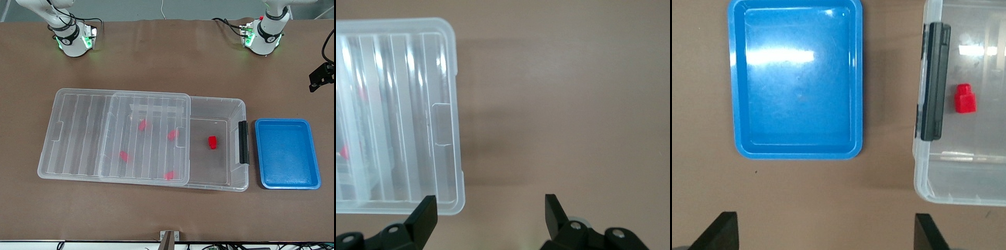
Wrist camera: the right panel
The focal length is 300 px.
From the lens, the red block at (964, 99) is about 0.58 m away.
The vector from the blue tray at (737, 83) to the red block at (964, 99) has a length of 0.45 m.
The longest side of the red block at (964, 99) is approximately 0.06 m.
